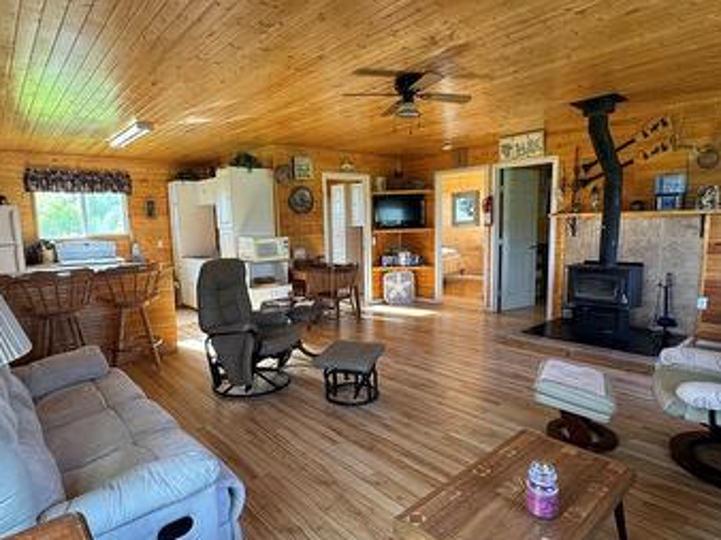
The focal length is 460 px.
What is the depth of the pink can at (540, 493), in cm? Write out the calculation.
Endpoints: (542, 461), (542, 519)
True span ≈ 19.9 cm
Span in pixels = 519 − 461 = 58 px
Depth = focal length × true span / span in pixels = 460 × 19.9 / 58 = 157.8 cm
